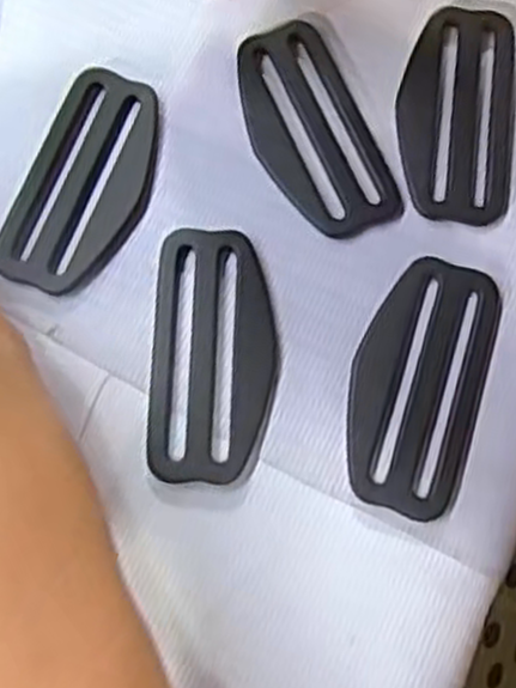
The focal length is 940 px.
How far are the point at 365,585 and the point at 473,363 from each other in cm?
5.6

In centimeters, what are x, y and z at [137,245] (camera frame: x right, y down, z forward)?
(-3.0, -2.5, 23.4)

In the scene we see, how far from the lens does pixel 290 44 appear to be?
0.239 m

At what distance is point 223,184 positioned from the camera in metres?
0.237

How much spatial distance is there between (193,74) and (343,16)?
1.72 inches

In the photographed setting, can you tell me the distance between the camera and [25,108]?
0.238m

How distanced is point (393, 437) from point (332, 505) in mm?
21

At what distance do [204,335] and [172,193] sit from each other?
0.123 feet

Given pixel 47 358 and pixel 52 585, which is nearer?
pixel 52 585

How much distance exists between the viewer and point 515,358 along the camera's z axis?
0.754 ft

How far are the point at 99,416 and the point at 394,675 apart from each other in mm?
86

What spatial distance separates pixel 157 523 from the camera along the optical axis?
0.729 feet

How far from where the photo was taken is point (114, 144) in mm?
236

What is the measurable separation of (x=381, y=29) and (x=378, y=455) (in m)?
0.111

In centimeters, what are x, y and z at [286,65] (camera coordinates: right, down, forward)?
(0.8, -7.3, 23.9)

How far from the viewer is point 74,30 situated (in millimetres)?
242

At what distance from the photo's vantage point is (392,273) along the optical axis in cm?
23.1

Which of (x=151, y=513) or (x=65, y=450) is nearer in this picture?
(x=65, y=450)

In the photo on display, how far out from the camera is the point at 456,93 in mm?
241

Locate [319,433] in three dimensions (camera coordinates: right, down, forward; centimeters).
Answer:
(1.4, 2.0, 22.6)

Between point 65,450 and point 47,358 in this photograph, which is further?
point 47,358
